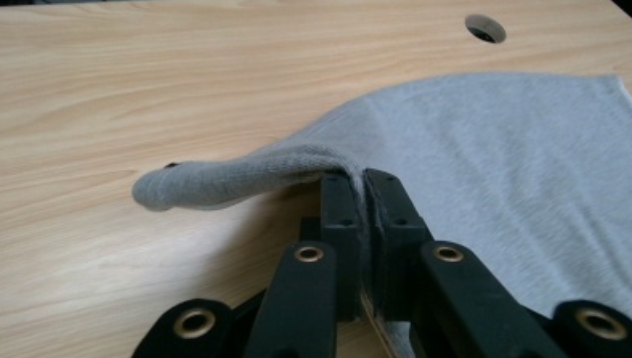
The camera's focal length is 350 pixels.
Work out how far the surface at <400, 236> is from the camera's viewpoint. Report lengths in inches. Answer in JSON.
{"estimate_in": 3.2}

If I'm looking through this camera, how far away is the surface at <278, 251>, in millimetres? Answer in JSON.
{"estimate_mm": 220}

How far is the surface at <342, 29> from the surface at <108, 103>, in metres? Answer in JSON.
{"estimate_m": 0.218}

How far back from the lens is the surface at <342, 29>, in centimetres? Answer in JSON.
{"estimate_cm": 34.3}

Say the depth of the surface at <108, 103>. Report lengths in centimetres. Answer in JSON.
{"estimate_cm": 25.4}

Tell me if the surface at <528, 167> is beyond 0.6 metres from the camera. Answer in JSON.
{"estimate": false}

